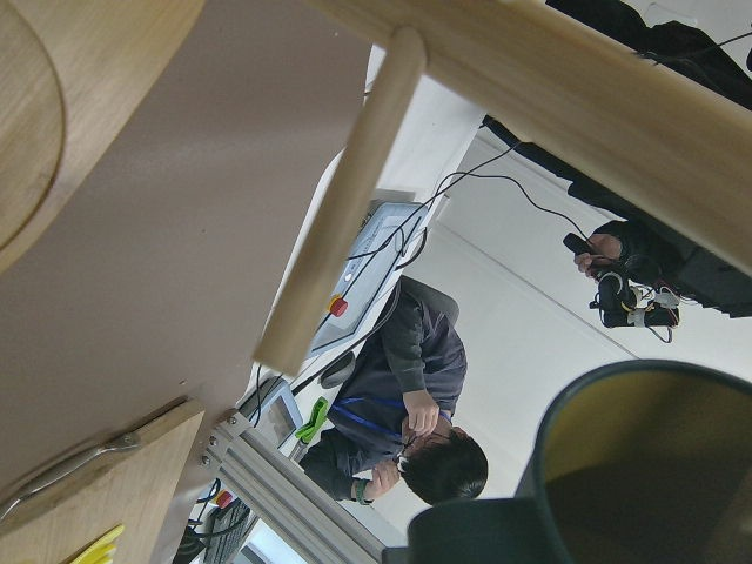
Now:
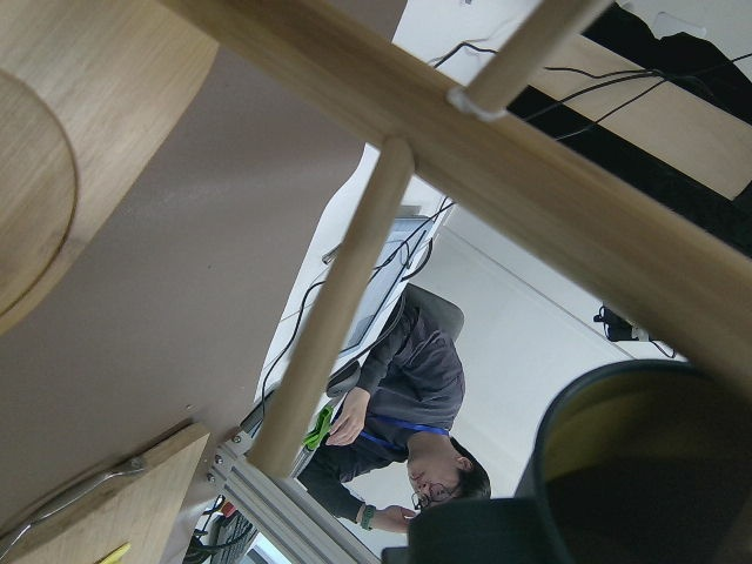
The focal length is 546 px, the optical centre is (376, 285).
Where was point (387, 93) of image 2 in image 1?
out of view
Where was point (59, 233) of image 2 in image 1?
[46, 174]
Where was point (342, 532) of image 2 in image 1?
[341, 514]
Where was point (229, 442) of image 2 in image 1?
[225, 423]
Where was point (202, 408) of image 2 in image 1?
[197, 385]
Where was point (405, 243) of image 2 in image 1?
[400, 229]
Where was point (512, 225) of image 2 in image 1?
[533, 113]
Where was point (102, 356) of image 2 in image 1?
[93, 319]
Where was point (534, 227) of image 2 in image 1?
[556, 112]
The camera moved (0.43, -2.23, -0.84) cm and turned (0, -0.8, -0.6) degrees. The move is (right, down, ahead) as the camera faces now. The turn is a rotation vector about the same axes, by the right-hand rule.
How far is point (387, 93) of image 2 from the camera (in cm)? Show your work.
In image 1: out of view, so can't triangulate
Estimated depth ≈ 12.8 cm
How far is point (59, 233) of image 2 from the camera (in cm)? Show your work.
In image 1: (46, 174)
Lens distortion: small
Without the rotation = (46, 174) rotated by (0, 0.8, 0.6) degrees = (57, 172)
Parallax in y = 172 − 233 = -61 px
Pixels from centre = 172 − 285 = -113 px
Depth = (focal length × move down − pixels from centre × move ahead) ÷ parallax = (546 × (-2.23) − (-113) × (-0.84)) ÷ (-61) = (-1217.58 − 94.92) ÷ (-61) = -1312.5 ÷ (-61) = 21.5 cm
